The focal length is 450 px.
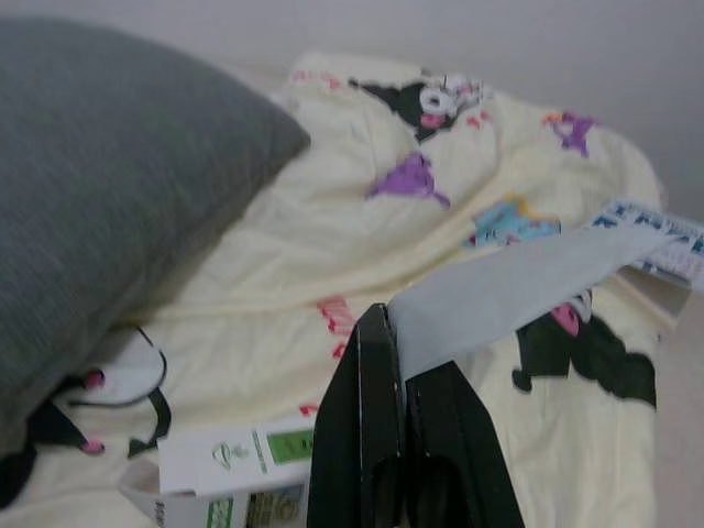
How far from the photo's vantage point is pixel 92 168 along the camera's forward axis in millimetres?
214

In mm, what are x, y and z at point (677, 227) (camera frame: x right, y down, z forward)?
(402, -38, 551)

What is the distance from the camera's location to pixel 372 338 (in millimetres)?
84

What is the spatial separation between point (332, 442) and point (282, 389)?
0.209 meters

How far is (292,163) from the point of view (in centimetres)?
43.0

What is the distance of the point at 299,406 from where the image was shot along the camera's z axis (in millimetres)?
263

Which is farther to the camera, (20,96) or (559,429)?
(559,429)

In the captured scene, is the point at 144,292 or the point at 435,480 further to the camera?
the point at 144,292

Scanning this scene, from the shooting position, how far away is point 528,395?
29.8 centimetres

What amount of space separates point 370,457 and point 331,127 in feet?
1.426

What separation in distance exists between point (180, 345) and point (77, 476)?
8.2 centimetres

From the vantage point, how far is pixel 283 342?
292 mm

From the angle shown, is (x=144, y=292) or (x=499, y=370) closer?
(x=144, y=292)

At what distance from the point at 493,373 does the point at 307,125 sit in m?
0.302

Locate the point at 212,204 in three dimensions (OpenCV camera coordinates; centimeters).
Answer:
(-9.4, -3.6, 29.4)

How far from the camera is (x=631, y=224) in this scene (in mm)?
540

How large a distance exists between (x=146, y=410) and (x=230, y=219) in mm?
155

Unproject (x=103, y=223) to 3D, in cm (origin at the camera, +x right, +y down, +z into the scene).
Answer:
(-11.9, -1.6, 20.9)

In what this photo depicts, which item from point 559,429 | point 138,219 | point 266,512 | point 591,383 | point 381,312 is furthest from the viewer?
point 591,383

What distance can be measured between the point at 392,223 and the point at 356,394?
0.327 metres

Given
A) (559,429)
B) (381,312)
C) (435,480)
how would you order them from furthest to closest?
(559,429) > (381,312) > (435,480)

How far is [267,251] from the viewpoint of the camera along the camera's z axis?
341 millimetres

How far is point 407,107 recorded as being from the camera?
26.89 inches
